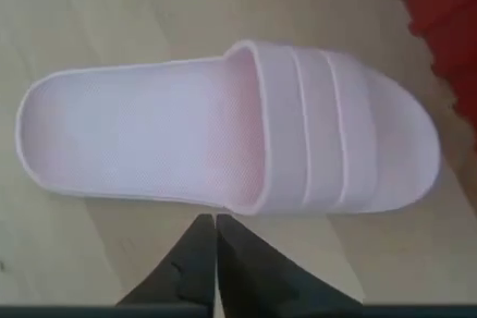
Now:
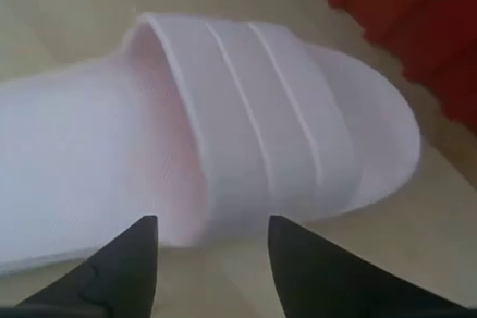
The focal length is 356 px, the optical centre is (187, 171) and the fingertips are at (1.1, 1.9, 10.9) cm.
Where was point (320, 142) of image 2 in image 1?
[353, 166]
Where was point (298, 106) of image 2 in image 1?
[346, 137]
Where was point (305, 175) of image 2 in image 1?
[334, 188]
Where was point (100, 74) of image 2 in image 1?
[206, 73]
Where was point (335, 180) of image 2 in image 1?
[354, 195]
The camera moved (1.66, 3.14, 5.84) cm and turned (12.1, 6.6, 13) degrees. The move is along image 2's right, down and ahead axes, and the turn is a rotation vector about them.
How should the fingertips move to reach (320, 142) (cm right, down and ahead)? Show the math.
Same point in image 1: (353, 166)
Lens distortion: small
Without the rotation = (353, 166) rotated by (-12.1, -6.6, -13) degrees = (310, 208)
Disparity in y = 208 - 142 = 66 px
Pixels from centre = 208 - 171 = 37 px
Depth = (focal length * move down - pixels from centre * move ahead) / disparity = (356 * 3.14 - 37 * 5.84) / 66 = (1117.84 - 216.08) / 66 = 901.76 / 66 = 13.7 cm
Right of the camera = (x - centre x) * depth / focal length = (320 - 187) * 13.7 / 356 = 5.1 cm
Down from the camera = (y - centre y) * depth / focal length = (142 - 171) * 13.7 / 356 = -1.1 cm
From the fingertips = (right, down, depth) - fingertips = (5.1, -1.1, 13.7) - (1.1, 1.9, 10.9) = (4.0, -3.0, 2.8) cm
Would closing now pinch that exact spot? no
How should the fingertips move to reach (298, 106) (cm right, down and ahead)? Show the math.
Same point in image 1: (346, 137)
Lens distortion: small
Without the rotation = (346, 137) rotated by (-12.1, -6.6, -13) degrees = (296, 183)
Disparity in y = 183 - 106 = 77 px
Pixels from centre = 183 - 171 = 12 px
Depth = (focal length * move down - pixels from centre * move ahead) / disparity = (356 * 3.14 - 12 * 5.84) / 77 = (1117.84 - 70.08) / 77 = 1047.76 / 77 = 13.6 cm
Right of the camera = (x - centre x) * depth / focal length = (298 - 187) * 13.6 / 356 = 4.2 cm
Down from the camera = (y - centre y) * depth / focal length = (106 - 171) * 13.6 / 356 = -2.5 cm
From the fingertips = (right, down, depth) - fingertips = (4.2, -2.5, 13.6) - (1.1, 1.9, 10.9) = (3.1, -4.4, 2.7) cm
Would closing now pinch that exact spot? no
